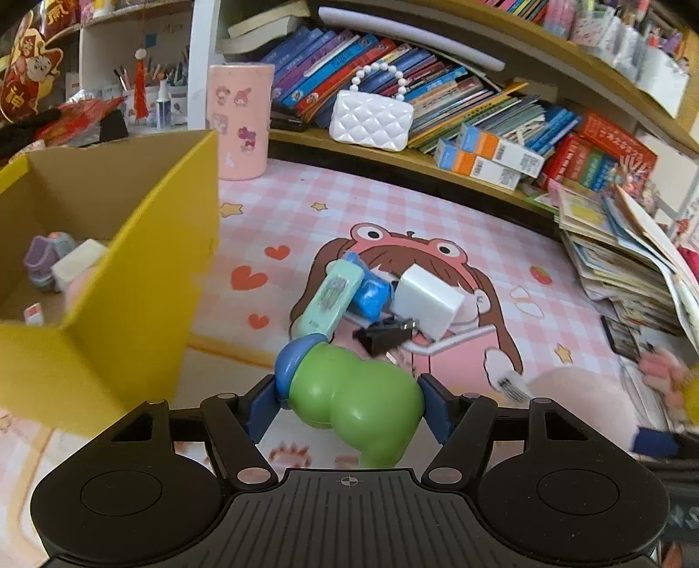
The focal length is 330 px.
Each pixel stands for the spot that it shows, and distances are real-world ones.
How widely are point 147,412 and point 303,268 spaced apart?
0.23 metres

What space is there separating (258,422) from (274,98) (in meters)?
0.56

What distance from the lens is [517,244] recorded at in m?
0.43

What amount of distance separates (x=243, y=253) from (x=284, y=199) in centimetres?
12.3

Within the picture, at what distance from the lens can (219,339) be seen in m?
0.23

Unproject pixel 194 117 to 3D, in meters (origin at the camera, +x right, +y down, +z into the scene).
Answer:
(-0.267, -0.312, 0.443)

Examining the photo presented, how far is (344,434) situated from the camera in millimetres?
120

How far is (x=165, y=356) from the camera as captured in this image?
0.17 meters

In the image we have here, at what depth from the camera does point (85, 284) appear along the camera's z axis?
0.292ft

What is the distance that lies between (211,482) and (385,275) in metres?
0.27

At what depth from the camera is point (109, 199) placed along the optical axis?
23.9 cm

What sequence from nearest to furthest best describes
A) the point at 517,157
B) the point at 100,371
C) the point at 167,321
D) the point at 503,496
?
the point at 503,496, the point at 100,371, the point at 167,321, the point at 517,157

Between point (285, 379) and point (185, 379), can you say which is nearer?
point (285, 379)

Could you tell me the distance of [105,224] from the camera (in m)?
0.26

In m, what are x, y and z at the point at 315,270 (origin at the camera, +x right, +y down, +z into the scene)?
(-0.034, -0.029, 0.300)

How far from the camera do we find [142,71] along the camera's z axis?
377 millimetres

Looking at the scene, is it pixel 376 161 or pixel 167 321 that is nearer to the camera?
pixel 167 321

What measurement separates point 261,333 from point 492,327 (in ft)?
0.68

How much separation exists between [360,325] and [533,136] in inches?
19.15

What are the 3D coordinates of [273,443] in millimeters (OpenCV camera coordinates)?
(-47, 85, 180)

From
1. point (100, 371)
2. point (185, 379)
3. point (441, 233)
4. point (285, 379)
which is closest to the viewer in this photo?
point (100, 371)

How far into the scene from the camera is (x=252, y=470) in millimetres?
62

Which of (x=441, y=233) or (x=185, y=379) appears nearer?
(x=185, y=379)
